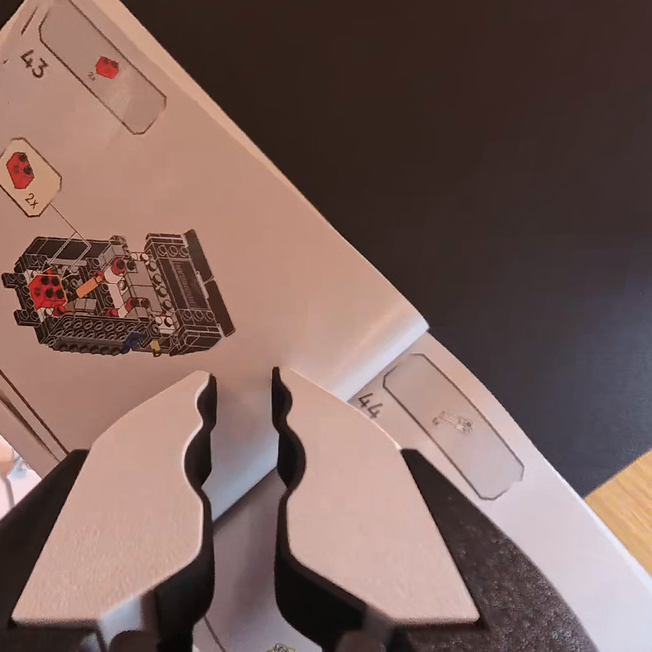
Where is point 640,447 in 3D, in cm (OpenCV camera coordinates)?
(10.3, 4.4, 16.7)

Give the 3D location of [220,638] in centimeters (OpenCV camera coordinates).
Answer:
(-3.8, 11.4, 13.9)

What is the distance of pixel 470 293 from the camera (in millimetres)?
164

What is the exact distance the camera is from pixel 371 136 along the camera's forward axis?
0.545 feet

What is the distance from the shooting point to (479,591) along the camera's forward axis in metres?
0.066

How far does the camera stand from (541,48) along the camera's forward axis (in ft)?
0.556

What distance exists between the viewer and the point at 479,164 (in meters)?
0.167

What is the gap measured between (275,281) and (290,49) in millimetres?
78

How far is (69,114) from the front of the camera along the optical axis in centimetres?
15.9

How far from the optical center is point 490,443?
0.151 m

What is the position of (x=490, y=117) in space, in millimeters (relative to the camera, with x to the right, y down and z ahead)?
(49, -63, 168)

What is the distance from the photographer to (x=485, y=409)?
0.153 meters

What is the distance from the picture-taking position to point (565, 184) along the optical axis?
0.168 m
